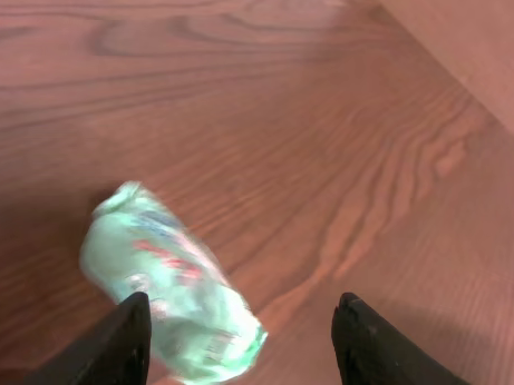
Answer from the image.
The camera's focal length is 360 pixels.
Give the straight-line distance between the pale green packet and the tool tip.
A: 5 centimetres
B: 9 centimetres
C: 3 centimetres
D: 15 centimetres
B

